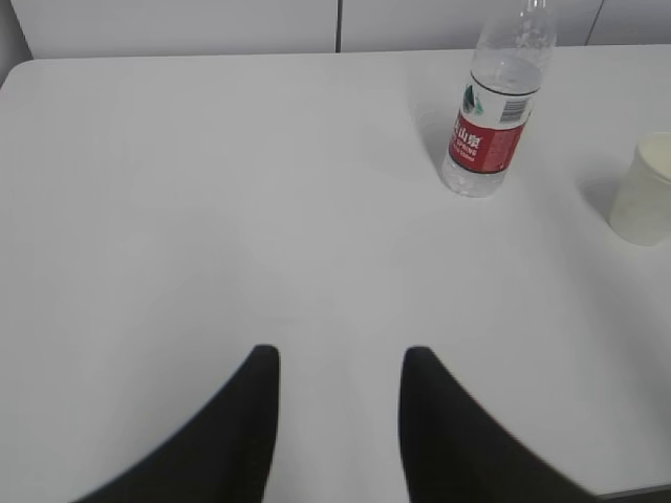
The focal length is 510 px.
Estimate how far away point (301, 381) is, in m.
0.370
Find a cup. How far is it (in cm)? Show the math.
Position in the image: (644, 191)
Edge pixels: (638, 143), (638, 244)
Span in pixels = 244 - 143 = 101 px
Actual span ≈ 9.3 cm
Depth = focal length × actual span / span in pixels = 510 × 9.3 / 101 = 47.0 cm
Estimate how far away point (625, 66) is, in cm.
70.3
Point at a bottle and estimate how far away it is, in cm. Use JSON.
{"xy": [494, 115], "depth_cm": 44.2}
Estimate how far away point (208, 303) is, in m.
0.412
